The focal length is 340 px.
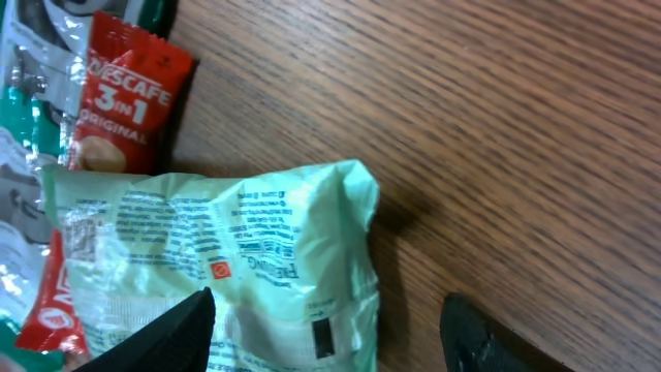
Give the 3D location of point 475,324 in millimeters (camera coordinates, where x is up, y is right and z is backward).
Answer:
(-31, 33, -73)

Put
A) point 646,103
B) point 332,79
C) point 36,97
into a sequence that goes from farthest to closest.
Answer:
point 36,97 > point 332,79 > point 646,103

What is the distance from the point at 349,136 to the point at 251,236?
0.04 meters

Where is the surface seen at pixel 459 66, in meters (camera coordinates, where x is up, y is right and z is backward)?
(0.033, 0.037, -0.093)

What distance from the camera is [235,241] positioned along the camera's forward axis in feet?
0.28

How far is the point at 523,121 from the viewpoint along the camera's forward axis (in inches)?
3.49

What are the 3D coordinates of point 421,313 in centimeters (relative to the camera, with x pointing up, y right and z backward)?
(-4.0, 3.0, -10.4)

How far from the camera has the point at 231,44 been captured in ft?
0.39

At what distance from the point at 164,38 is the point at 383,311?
128mm

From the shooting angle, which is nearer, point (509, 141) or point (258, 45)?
point (509, 141)

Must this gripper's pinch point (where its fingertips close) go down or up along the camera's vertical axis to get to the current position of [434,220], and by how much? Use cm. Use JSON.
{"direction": "up", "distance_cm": 2.4}

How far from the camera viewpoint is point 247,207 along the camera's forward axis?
0.08m

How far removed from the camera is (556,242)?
0.09m

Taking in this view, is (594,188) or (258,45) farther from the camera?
(258,45)

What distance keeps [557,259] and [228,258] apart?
8.8 cm

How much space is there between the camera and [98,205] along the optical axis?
0.10 meters

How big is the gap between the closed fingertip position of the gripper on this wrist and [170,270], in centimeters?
4.7

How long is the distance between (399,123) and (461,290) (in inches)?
2.09

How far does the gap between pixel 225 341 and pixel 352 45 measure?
0.10 metres

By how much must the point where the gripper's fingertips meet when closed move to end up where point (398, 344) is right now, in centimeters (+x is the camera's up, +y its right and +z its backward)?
(-1.7, 2.3, -1.4)

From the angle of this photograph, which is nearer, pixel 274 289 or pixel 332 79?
pixel 274 289

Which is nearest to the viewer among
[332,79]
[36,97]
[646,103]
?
[646,103]

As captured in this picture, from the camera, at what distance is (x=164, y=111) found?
127mm

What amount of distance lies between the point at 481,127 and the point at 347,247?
0.165ft

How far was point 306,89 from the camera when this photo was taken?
0.11 meters

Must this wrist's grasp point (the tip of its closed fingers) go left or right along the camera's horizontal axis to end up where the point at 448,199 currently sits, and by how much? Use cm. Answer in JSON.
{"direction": "right", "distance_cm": 3.6}

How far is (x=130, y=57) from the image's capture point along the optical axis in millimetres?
117
